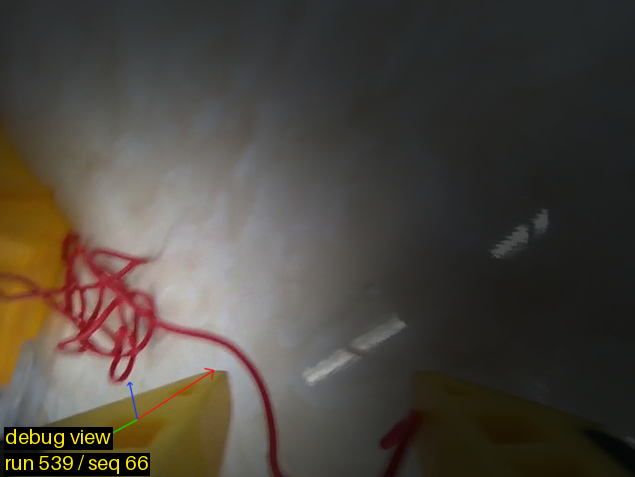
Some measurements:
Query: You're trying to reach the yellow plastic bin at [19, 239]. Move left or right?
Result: left
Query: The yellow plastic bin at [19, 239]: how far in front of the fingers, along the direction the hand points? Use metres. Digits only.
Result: 0.11
